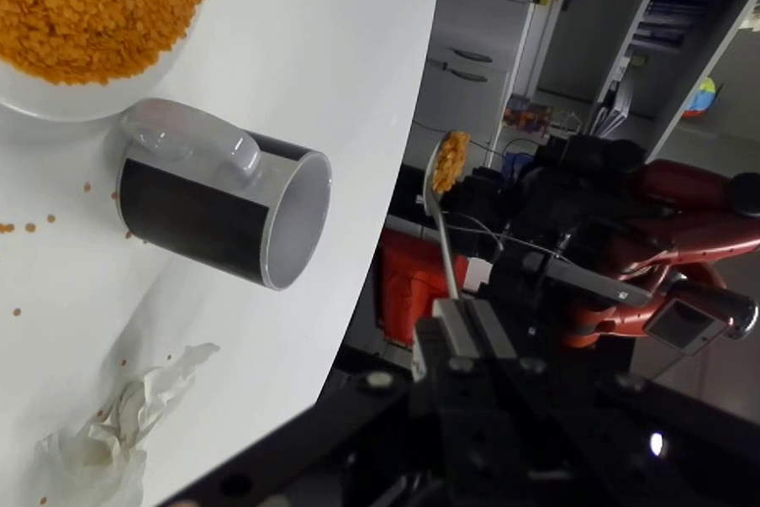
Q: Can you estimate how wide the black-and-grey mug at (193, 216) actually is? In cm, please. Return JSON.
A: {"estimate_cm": 13}
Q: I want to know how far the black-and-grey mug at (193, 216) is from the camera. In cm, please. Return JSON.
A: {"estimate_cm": 32}
